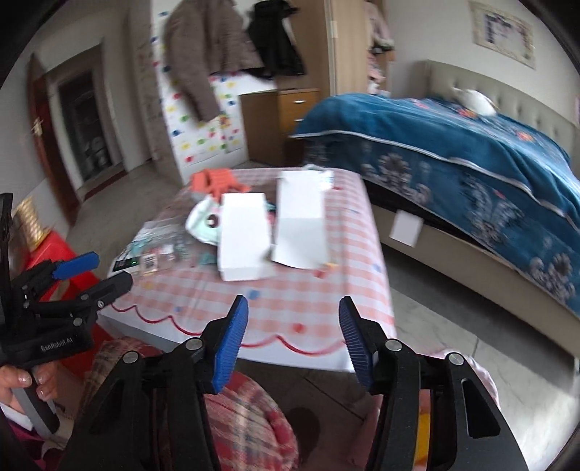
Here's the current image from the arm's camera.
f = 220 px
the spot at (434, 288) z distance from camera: 73 cm
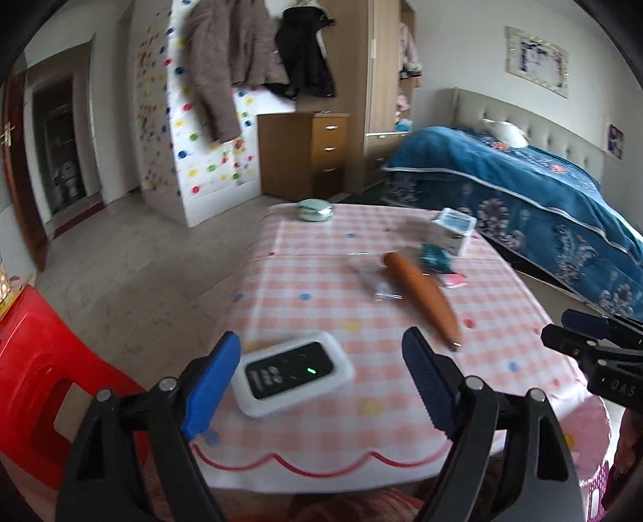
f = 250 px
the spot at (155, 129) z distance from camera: 104 cm
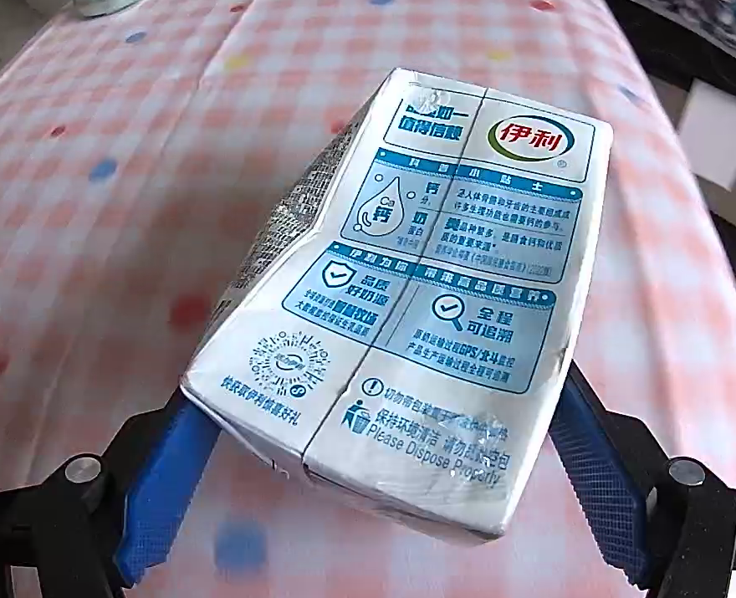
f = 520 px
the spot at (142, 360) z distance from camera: 15 cm
